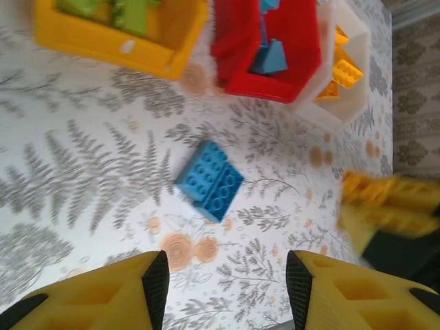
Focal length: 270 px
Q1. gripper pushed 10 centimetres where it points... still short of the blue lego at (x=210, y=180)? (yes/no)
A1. yes

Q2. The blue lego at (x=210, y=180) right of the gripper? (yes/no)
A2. no

